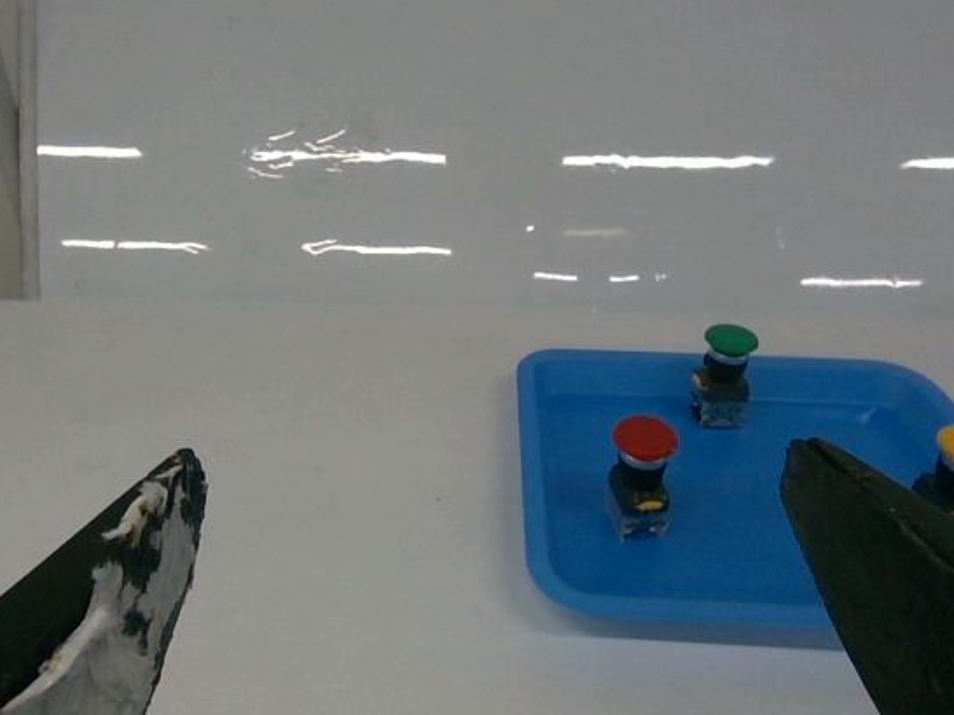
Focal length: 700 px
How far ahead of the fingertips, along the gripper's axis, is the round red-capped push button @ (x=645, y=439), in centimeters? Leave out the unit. 25.1
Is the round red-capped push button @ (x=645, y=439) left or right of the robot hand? right
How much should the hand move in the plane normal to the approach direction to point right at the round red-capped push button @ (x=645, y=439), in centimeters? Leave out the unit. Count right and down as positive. (12.0, 21.2)
